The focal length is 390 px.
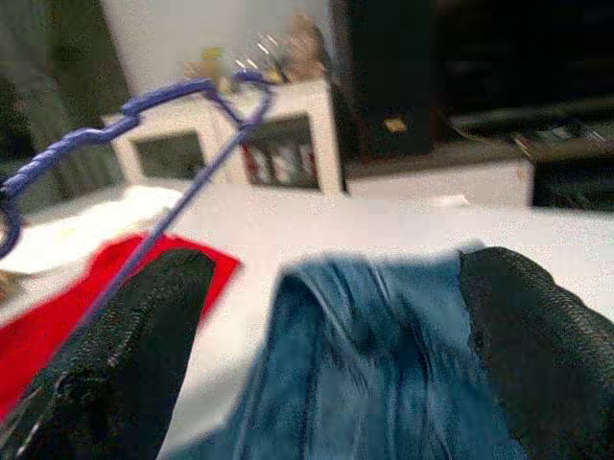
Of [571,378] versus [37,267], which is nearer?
[571,378]

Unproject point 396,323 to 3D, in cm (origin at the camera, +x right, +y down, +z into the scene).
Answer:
(4.9, 5.3, 21.5)

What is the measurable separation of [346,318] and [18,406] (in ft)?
0.544

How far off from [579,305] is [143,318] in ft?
0.258

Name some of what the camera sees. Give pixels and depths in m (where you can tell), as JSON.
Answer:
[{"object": "hanger", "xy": [171, 93]}, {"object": "jeans", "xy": [384, 384], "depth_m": 0.215}]

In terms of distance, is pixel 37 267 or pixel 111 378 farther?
pixel 37 267

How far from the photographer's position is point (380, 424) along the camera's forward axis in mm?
202

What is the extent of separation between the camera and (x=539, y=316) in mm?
72

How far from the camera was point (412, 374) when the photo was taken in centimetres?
21.7

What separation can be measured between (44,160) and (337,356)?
0.626 feet

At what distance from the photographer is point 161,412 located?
0.073m

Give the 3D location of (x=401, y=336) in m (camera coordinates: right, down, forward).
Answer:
(0.052, 0.061, 0.218)

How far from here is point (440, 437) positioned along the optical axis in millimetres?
197

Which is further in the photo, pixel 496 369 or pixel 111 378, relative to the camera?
pixel 496 369

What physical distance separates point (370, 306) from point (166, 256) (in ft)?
0.468

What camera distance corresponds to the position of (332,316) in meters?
0.211

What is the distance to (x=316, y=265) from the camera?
0.734 ft

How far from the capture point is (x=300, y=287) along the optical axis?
241 mm
